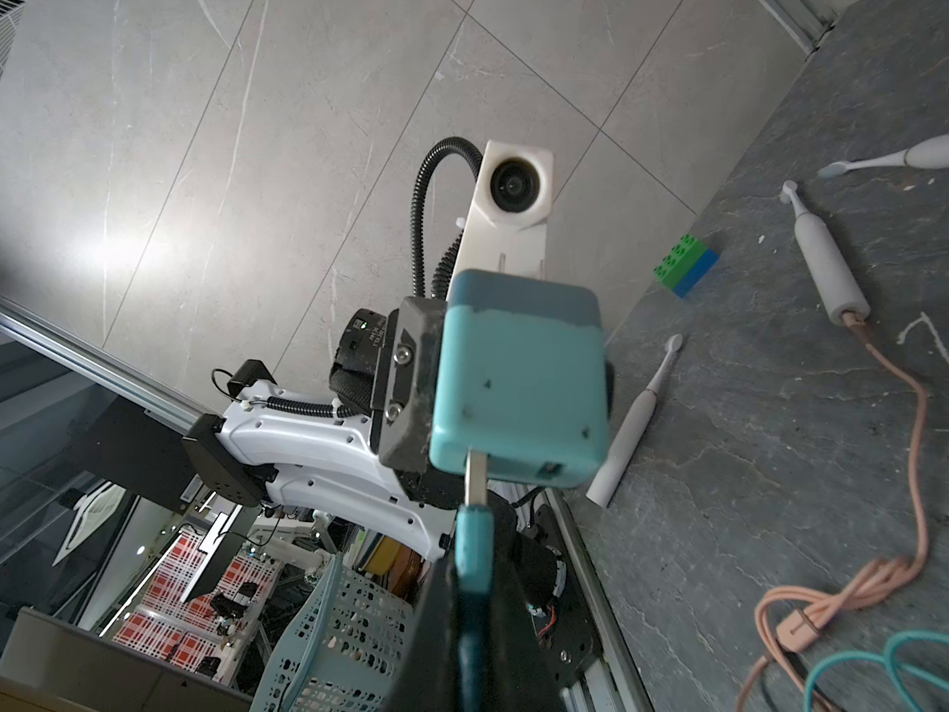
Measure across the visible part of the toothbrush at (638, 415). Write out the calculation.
Real span ≈ 21.1 cm
Edge pixels: (595, 502), (680, 334)
Span in pixels = √((680 - 595)² + (502 - 334)²) = 188 px
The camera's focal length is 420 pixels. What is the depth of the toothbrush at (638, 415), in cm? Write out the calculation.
Distance = focal length · real span / span in pixels = 420 · 21.1 / 188 = 47.1 cm
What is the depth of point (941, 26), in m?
0.40
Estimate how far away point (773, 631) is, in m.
0.28
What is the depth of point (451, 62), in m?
0.60
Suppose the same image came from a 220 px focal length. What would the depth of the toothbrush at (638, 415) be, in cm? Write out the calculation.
Distance = focal length · real span / span in pixels = 220 · 21.1 / 188 = 24.7 cm
